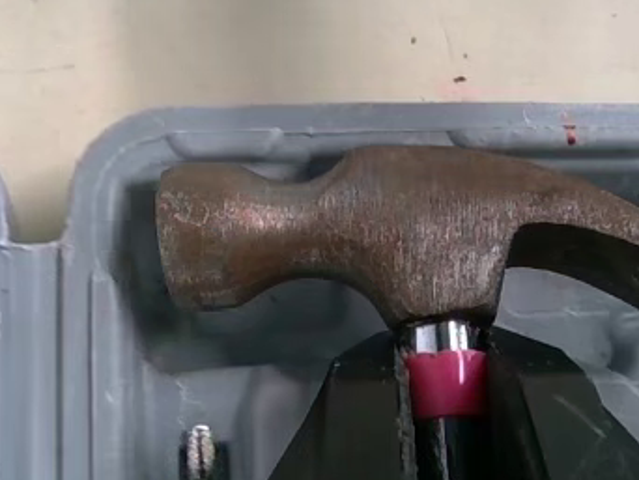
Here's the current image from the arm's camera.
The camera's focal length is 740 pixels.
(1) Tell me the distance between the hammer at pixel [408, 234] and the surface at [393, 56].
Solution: About 2.3 inches.
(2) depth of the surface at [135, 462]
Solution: About 4.2 inches.
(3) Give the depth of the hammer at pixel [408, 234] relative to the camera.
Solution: About 3.7 inches.
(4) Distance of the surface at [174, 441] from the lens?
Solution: About 4.3 inches.
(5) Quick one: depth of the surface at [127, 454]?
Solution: About 4.2 inches.
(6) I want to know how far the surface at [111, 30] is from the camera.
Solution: About 5.3 inches.
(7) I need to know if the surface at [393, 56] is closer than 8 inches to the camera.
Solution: Yep.
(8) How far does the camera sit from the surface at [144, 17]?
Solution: About 5.4 inches.
